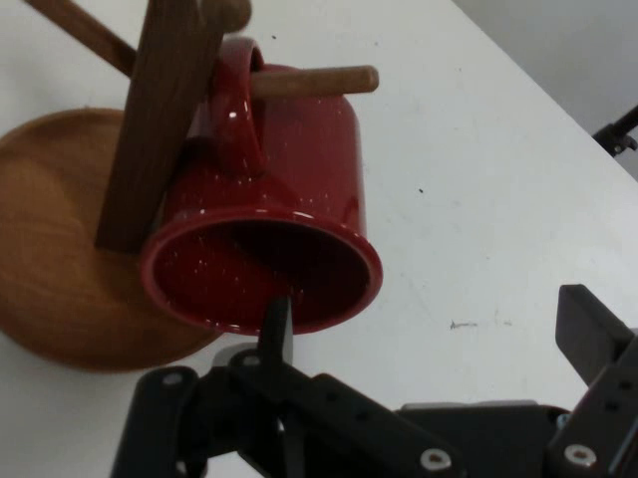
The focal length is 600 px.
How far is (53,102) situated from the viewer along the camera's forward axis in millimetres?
339

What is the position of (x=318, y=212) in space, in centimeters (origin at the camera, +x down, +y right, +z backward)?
(-0.9, 0.0, -22.0)

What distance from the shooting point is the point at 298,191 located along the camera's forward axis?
22.2 cm

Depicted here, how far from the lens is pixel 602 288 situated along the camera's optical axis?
46.4 centimetres

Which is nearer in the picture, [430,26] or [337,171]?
[337,171]

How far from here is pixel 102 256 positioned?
11.65 inches

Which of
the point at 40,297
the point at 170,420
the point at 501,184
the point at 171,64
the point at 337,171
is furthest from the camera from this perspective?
the point at 501,184

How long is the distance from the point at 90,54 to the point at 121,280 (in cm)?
15.3

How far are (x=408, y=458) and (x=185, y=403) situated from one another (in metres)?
0.048

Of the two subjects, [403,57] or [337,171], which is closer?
[337,171]

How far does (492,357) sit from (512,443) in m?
0.299

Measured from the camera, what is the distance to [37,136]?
12.07 inches

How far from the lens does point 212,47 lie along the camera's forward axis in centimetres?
18.3

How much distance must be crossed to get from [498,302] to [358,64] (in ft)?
0.675

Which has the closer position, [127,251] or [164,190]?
[164,190]

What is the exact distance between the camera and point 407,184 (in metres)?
0.427

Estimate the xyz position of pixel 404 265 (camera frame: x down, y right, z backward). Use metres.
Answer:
(0.018, 0.055, -0.393)

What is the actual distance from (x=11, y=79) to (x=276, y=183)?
7.96 inches

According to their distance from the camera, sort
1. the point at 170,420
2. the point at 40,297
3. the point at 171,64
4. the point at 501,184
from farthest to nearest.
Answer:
the point at 501,184, the point at 40,297, the point at 171,64, the point at 170,420

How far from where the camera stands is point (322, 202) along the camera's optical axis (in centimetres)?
22.4

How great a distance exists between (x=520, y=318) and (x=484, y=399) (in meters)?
0.071

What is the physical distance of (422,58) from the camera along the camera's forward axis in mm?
497

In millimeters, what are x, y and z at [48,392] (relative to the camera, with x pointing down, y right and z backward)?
(69, -121, -272)
